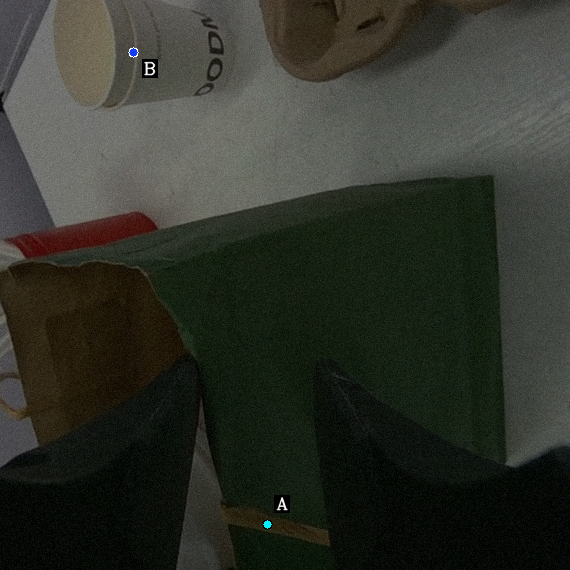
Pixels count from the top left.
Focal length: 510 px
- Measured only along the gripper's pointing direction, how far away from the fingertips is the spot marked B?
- 28.0 cm.
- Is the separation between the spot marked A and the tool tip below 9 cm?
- Yes.
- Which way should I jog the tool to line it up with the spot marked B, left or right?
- Left.
